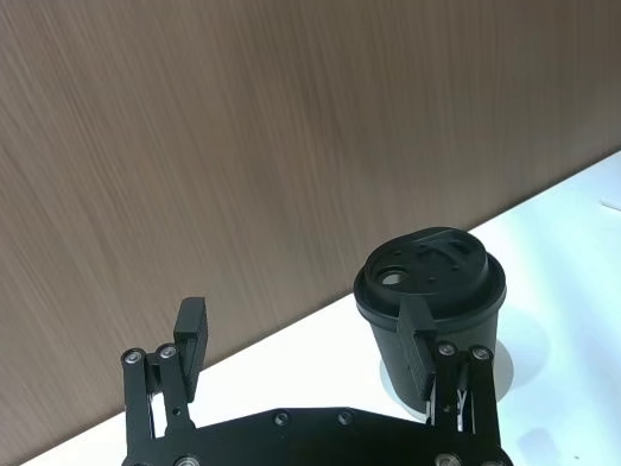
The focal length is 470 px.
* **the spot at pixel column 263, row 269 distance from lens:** 41 cm
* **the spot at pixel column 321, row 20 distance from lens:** 36 cm
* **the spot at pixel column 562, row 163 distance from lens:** 55 cm
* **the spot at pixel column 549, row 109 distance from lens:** 51 cm
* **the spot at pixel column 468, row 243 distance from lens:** 29 cm
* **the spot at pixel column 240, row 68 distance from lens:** 34 cm
